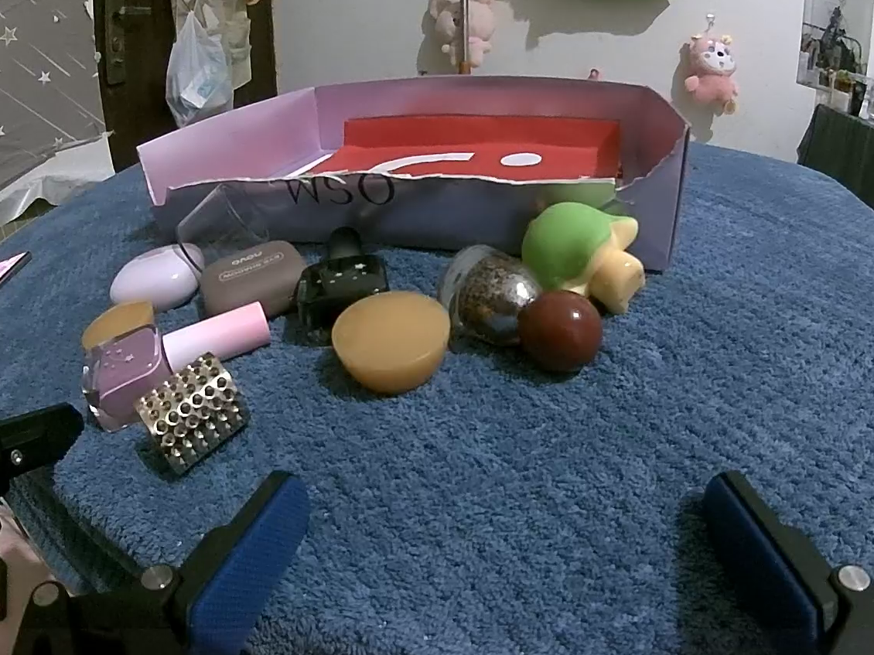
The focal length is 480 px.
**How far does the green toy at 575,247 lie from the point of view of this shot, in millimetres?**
168 mm

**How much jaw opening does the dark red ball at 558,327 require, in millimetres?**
26 mm

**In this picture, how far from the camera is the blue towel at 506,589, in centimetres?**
9.5 cm

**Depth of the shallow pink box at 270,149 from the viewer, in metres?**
0.355 m

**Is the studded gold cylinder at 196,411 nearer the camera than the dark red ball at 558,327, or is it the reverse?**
The studded gold cylinder

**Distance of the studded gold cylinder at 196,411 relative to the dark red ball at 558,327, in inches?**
4.4 in

